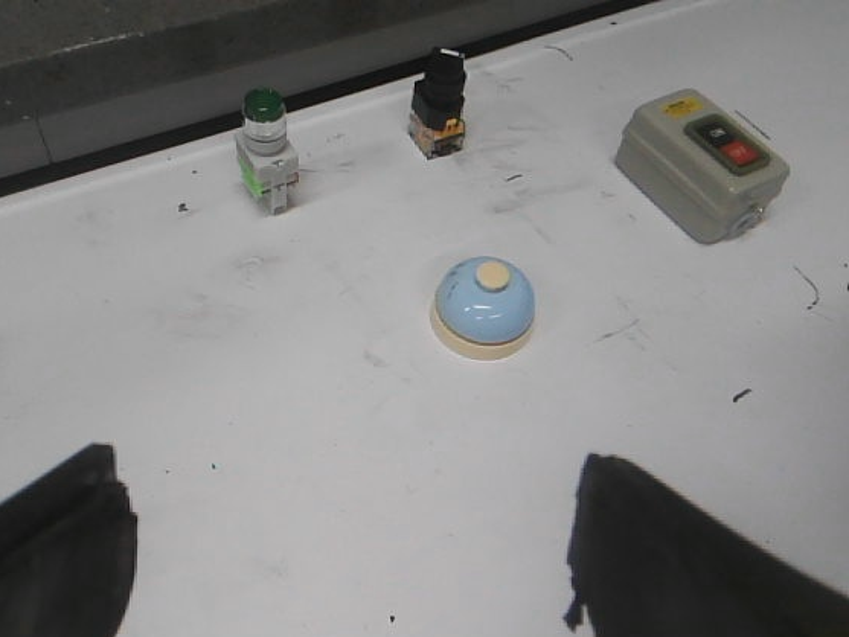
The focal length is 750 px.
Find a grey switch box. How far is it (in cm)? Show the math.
Position in the image: (715, 179)
Opposite edges: (635, 113), (761, 217)
Size in the image = √((761 − 635)² + (217 − 113)²) = 163 px
Physical size ≈ 10.8 cm
Depth = focal length × physical size / size in the image = 750 × 10.8 / 163 = 49.7 cm
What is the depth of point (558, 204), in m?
0.524
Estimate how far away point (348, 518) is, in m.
0.382
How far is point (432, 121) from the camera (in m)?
0.521
